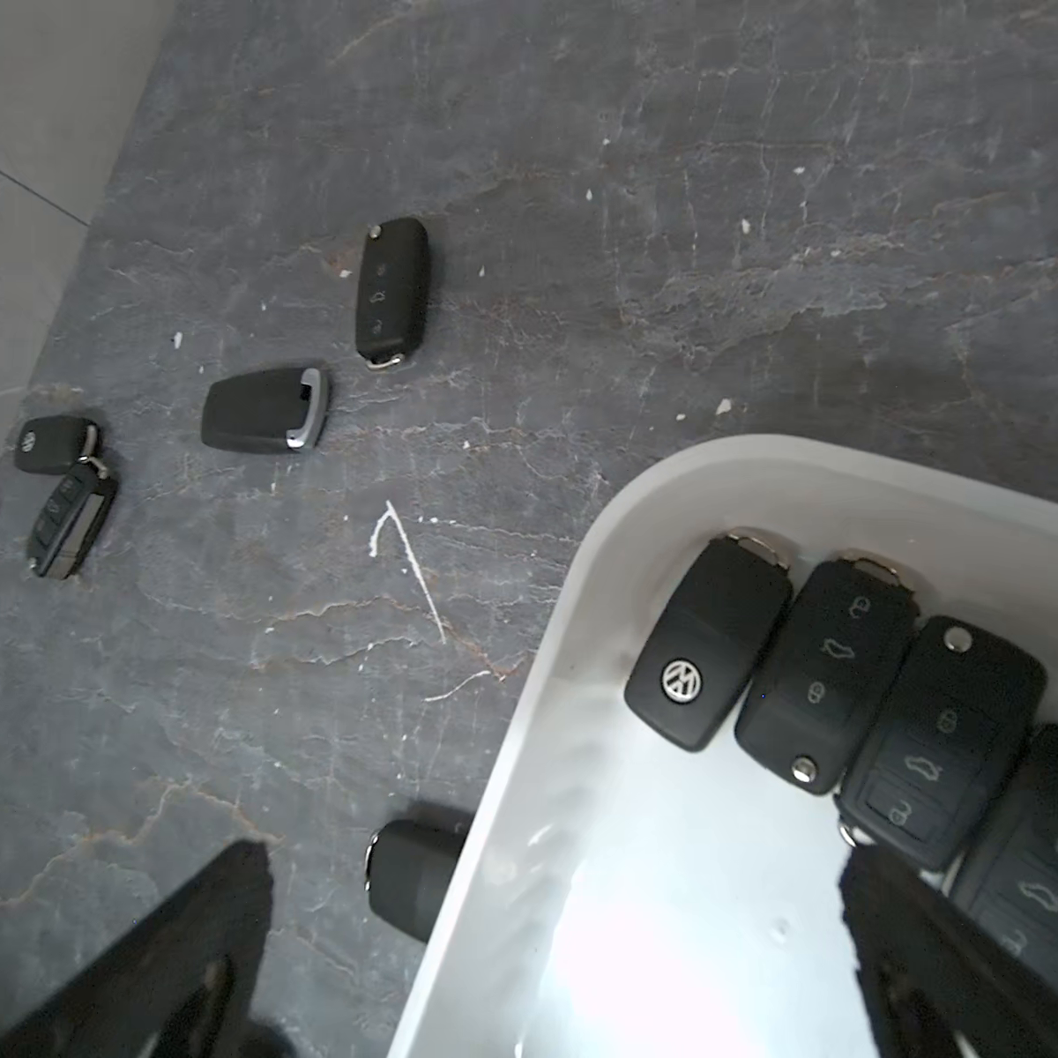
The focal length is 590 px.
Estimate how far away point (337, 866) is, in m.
0.253
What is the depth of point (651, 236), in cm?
24.6
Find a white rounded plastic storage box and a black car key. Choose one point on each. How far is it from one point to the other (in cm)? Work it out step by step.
White rounded plastic storage box: at (640, 927), depth ≈ 19.5 cm
Black car key: at (711, 633), depth ≈ 19.0 cm
Gap across the image ≈ 9.4 cm
Depth gap = 19.5 - 19.0 = 0.5 cm
Total distance = sqrt(gap across the image^2 + depth gap^2) = sqrt(9.4^2 + 0.5^2) = 9.4 cm
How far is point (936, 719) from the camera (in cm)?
16.3
